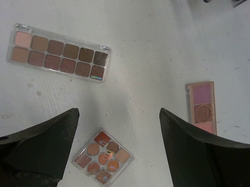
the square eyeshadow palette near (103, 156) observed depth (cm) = 23.4
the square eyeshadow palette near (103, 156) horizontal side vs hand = left
